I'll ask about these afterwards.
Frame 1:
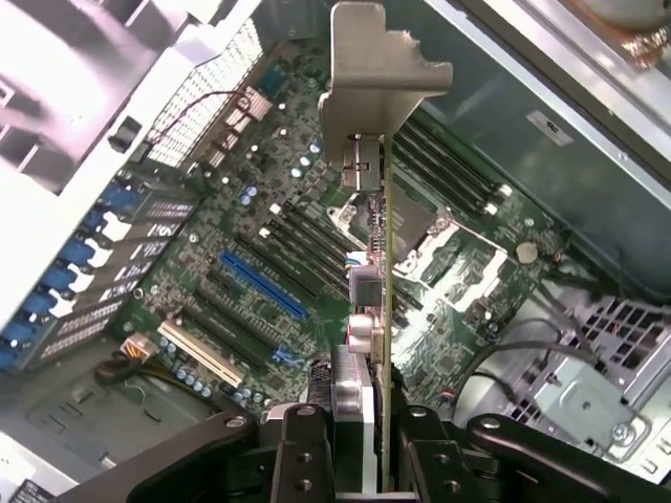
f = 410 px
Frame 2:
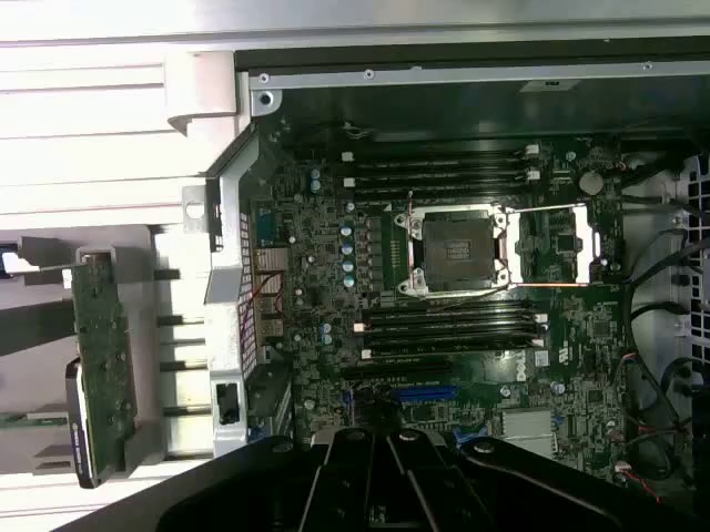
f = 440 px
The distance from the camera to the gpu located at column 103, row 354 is 312 millimetres.
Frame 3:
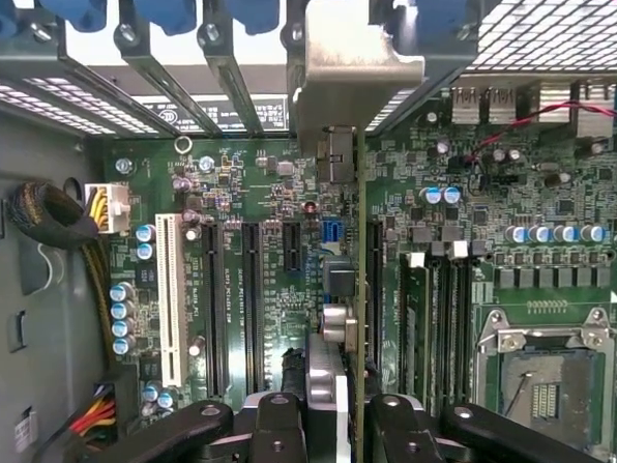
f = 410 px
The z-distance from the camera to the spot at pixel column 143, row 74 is 114 millimetres.
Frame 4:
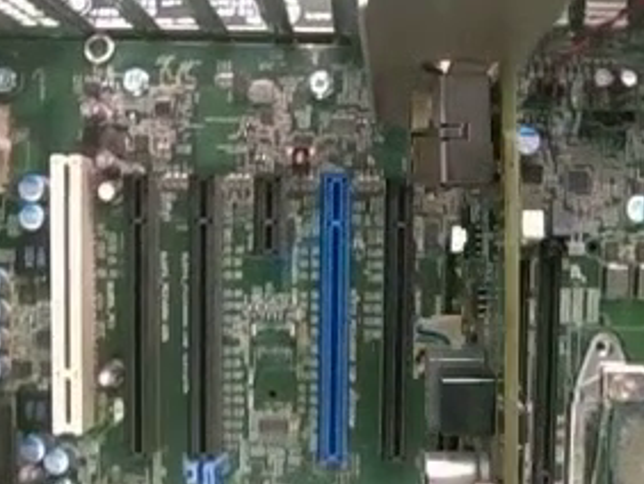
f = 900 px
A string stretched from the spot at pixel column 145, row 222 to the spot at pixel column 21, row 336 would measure 55 millimetres.
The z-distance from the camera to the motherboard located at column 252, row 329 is 291 millimetres.
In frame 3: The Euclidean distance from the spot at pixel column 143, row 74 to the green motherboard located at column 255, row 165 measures 98 millimetres.
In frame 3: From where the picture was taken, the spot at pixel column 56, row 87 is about 121 millimetres away.
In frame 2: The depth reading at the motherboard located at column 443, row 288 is 361 millimetres.
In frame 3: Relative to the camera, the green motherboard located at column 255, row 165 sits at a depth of 209 millimetres.
